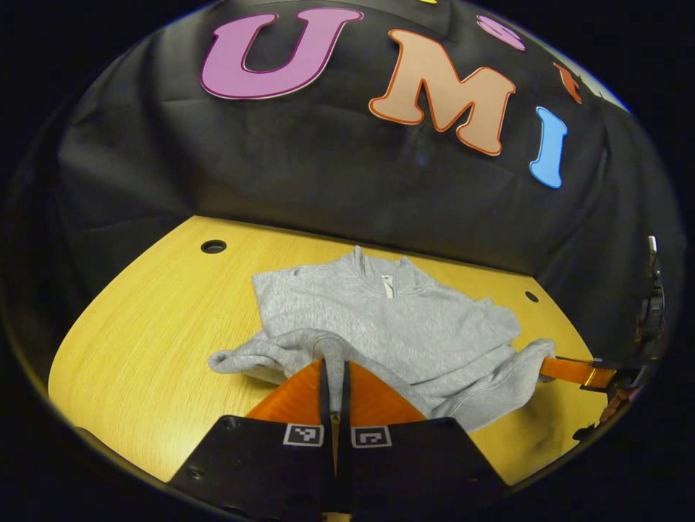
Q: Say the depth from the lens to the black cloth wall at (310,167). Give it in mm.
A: 422 millimetres
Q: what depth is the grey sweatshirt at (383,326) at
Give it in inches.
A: 11.5 inches
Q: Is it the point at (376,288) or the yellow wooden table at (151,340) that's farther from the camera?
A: the point at (376,288)
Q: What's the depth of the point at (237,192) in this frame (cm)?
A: 45.1 centimetres
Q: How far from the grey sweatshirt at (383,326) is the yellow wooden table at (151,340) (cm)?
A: 31.0 centimetres
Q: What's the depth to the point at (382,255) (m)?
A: 0.517 metres
